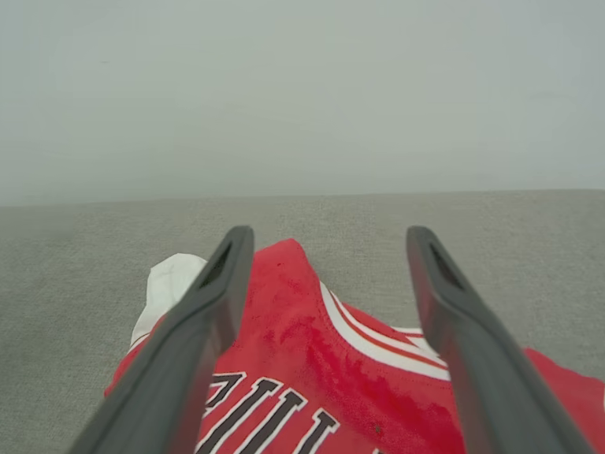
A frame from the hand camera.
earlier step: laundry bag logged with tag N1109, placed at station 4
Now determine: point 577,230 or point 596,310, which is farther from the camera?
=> Point 577,230
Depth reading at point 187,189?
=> Around 27.4 inches
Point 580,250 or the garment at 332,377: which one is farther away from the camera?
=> Point 580,250
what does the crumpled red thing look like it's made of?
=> some kind of fabric
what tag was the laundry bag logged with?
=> tag N1109
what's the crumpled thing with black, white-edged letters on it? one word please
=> jersey
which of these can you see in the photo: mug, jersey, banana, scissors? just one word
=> jersey
